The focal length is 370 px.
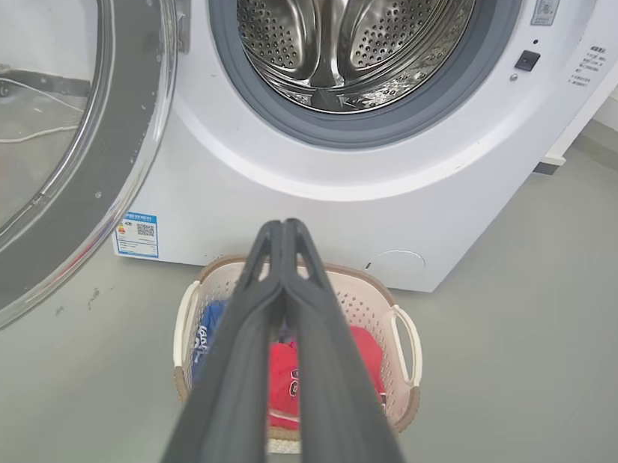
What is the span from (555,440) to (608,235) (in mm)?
767

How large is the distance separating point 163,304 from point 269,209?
251 mm

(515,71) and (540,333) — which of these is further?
(540,333)

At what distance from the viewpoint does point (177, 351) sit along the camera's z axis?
16.67 inches

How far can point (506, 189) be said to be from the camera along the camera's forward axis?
553 mm

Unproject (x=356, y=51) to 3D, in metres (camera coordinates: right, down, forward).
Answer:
(0.105, -0.395, 0.783)

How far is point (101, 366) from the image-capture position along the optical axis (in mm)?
541

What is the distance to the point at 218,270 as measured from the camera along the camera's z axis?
53.6 centimetres

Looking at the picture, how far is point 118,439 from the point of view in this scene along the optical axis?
48.6cm

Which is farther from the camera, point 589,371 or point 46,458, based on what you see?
point 589,371

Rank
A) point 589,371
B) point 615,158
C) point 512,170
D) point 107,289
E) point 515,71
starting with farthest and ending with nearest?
point 615,158
point 589,371
point 107,289
point 512,170
point 515,71

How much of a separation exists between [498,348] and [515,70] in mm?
529

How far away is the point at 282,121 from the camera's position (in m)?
0.483

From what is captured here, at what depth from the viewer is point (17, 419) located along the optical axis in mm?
473

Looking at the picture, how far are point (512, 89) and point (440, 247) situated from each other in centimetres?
28.3

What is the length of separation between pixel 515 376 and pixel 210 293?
0.575m

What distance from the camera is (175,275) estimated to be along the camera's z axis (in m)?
0.669

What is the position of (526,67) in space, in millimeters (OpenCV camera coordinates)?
(265, -200, 436)

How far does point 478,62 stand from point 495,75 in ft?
0.106

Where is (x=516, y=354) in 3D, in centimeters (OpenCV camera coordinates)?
(40.1, 23.9, 73.2)

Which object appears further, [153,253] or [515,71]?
[153,253]

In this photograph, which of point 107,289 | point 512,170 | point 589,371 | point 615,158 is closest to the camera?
point 512,170

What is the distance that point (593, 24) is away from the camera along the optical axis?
0.384 m
